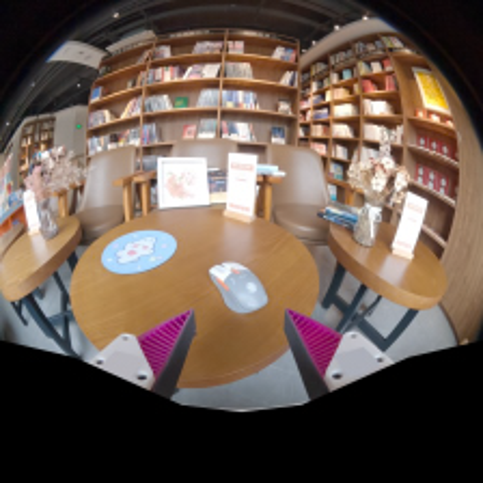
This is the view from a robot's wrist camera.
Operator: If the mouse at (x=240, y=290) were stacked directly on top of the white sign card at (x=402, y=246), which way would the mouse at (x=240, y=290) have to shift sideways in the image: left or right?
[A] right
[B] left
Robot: A
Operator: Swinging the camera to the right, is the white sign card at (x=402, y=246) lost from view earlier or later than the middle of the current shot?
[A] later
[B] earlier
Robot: A
